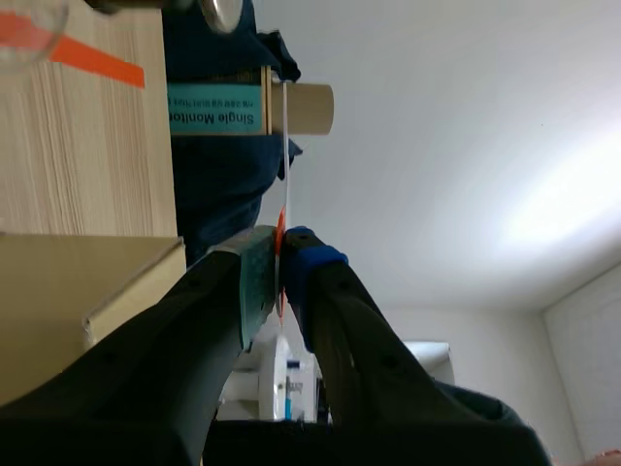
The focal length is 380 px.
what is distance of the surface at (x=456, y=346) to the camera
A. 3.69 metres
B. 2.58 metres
B. 2.58 metres
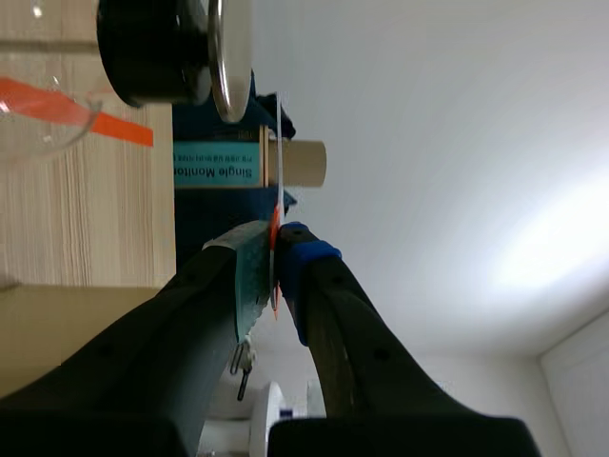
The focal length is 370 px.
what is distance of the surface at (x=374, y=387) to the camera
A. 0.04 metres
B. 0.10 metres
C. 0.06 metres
C. 0.06 metres
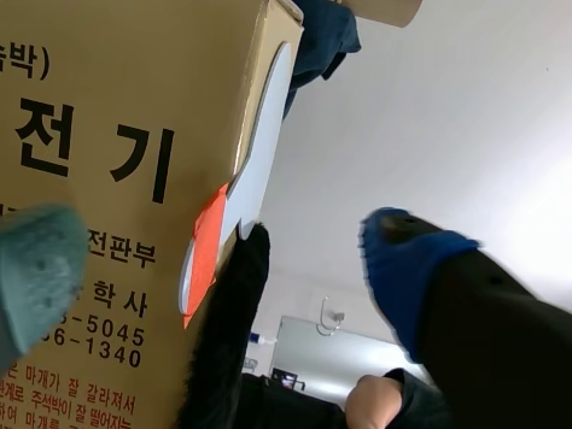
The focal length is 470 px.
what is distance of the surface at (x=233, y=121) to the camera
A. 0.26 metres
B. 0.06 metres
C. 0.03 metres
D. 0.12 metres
D. 0.12 metres
